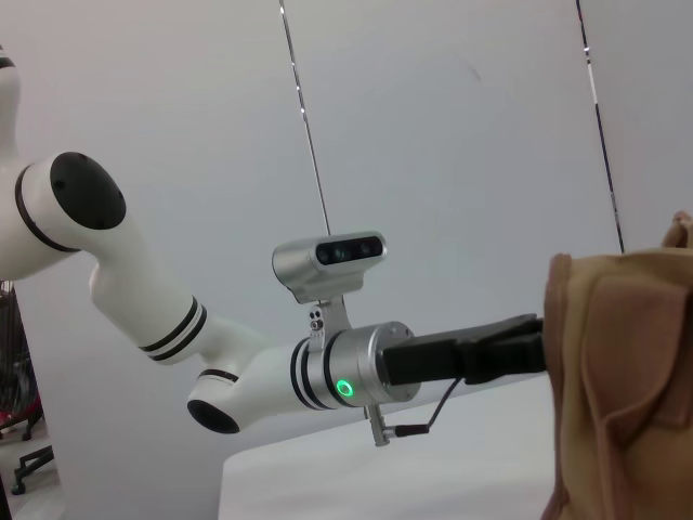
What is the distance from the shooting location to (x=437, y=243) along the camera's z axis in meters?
0.869

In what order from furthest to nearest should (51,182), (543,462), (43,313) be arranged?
1. (43,313)
2. (543,462)
3. (51,182)

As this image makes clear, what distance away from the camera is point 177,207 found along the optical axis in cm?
81.9

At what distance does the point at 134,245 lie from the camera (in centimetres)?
51.5

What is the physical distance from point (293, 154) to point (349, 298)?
0.653 feet

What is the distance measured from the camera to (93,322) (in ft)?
2.692

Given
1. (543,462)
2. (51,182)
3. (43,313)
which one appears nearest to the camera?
(51,182)

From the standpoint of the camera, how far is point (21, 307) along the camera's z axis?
0.810m

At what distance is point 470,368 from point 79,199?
299 millimetres

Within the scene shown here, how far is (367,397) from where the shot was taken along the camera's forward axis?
48.6 centimetres

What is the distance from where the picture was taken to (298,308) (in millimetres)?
843

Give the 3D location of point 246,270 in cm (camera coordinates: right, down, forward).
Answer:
(-13.6, 1.1, 83.2)

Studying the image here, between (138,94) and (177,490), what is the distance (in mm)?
499

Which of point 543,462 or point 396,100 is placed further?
point 396,100

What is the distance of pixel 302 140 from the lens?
0.841 meters

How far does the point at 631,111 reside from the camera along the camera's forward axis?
0.843 metres

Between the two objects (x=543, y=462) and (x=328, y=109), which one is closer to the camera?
(x=543, y=462)

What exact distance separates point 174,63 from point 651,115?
590 mm

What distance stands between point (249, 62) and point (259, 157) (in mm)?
120

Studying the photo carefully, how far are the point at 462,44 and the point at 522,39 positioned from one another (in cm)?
8.3

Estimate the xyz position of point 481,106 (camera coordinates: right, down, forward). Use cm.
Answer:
(17.0, -20.6, 87.6)

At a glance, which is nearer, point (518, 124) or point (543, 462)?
point (543, 462)

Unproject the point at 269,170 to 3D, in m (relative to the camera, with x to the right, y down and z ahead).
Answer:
(-0.108, -0.116, 0.835)
